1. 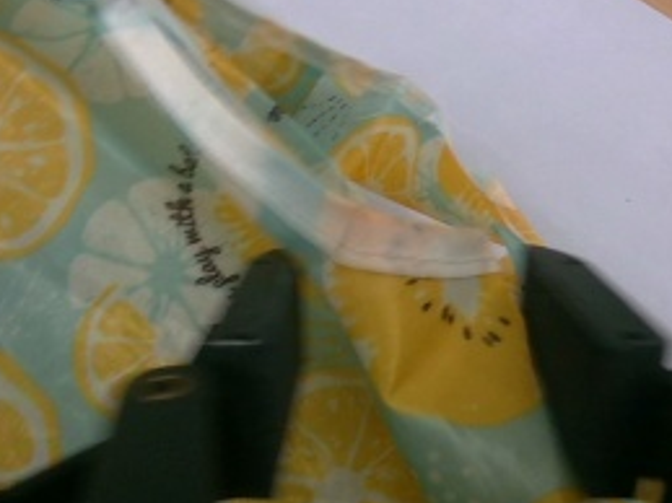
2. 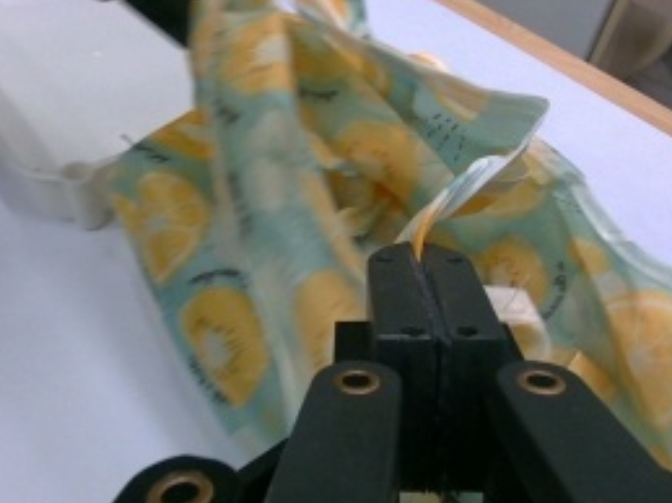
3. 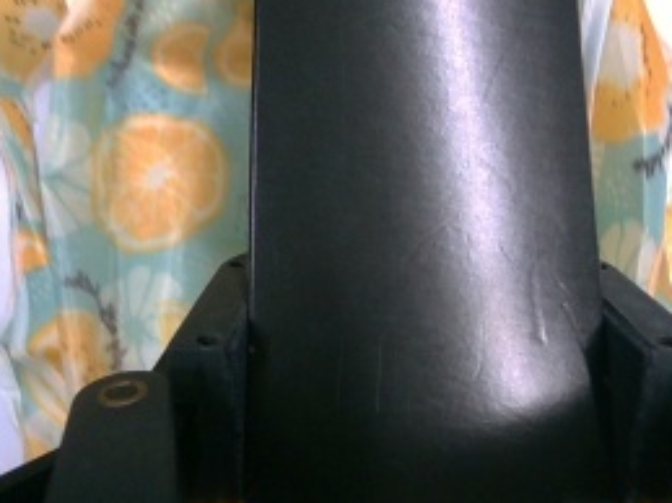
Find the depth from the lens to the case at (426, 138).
~8.8 cm
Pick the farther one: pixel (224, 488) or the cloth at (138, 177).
The cloth at (138, 177)
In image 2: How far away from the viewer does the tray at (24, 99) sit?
~38.4 cm
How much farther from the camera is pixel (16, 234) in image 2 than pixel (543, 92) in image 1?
6.8 cm
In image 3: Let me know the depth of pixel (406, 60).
~9.0 cm
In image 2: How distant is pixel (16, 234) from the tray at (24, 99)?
~12.0 cm
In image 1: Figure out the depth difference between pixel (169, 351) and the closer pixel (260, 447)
~8.5 cm
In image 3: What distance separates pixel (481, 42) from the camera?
~9.1 cm
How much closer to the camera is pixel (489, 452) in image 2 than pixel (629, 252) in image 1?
13.8 cm
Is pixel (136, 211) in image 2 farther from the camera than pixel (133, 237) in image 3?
Yes
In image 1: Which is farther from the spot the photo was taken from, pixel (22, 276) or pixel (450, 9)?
Pixel (450, 9)
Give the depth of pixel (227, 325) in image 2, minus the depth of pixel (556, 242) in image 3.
12.9 cm
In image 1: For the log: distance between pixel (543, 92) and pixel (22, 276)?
~21.3 cm
